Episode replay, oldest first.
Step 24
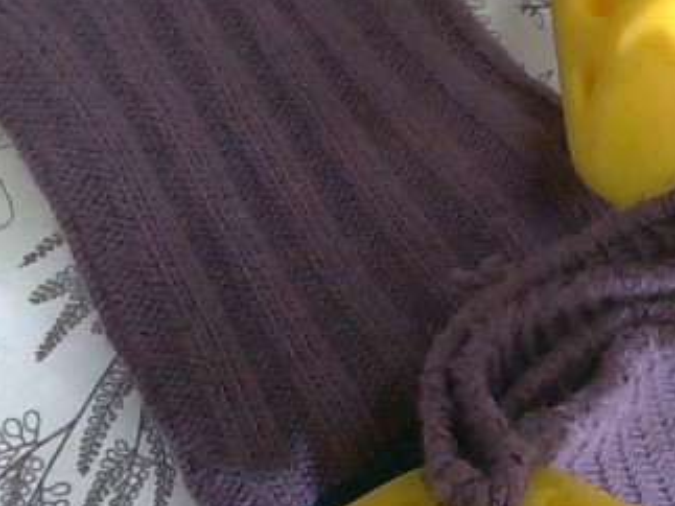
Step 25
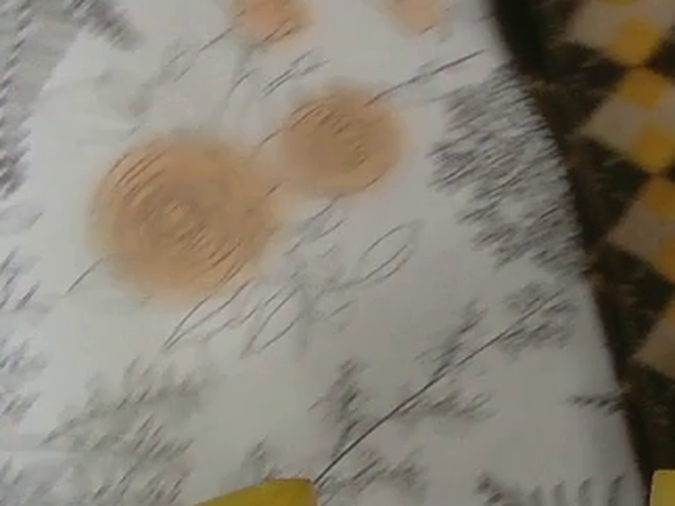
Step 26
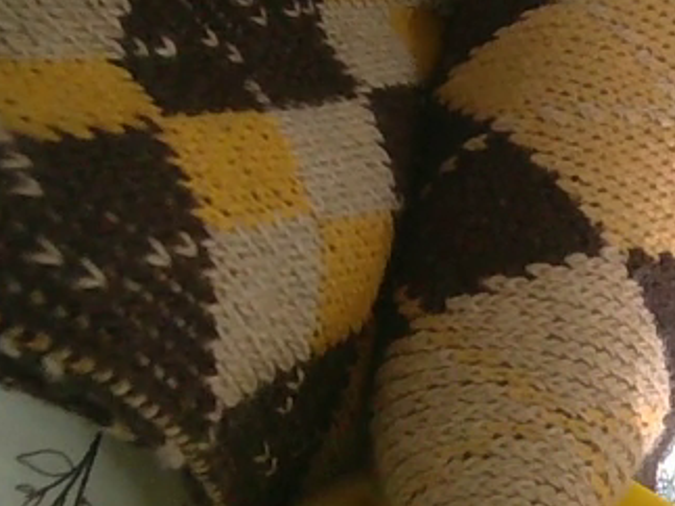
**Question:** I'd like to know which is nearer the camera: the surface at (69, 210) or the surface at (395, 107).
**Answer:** In this photo, of the surface at (69, 210) and the surface at (395, 107), the one closer to the camera is the surface at (69, 210).

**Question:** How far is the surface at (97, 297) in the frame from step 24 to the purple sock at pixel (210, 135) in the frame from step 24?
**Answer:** Straight-line distance, the surface at (97, 297) in the frame from step 24 to the purple sock at pixel (210, 135) in the frame from step 24: 3.0 cm.

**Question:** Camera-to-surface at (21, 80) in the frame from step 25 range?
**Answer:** Measured from the camera, the surface at (21, 80) in the frame from step 25 is 20.4 cm away.

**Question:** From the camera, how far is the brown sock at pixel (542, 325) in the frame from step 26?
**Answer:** From where the picture was taken, the brown sock at pixel (542, 325) in the frame from step 26 is about 7.2 cm away.

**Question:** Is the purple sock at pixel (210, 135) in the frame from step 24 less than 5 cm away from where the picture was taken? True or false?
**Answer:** false

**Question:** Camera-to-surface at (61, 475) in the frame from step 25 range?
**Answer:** From where the picture was taken, the surface at (61, 475) in the frame from step 25 is about 18.3 cm away.

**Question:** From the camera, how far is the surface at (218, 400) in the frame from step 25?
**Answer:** The distance from the camera to the surface at (218, 400) in the frame from step 25 is 18.7 cm.

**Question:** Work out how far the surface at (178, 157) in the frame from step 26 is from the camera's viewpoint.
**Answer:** The depth of the surface at (178, 157) in the frame from step 26 is 6.5 cm.

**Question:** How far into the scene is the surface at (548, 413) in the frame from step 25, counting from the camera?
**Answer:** The distance between the lens and the surface at (548, 413) in the frame from step 25 is 18.9 cm.

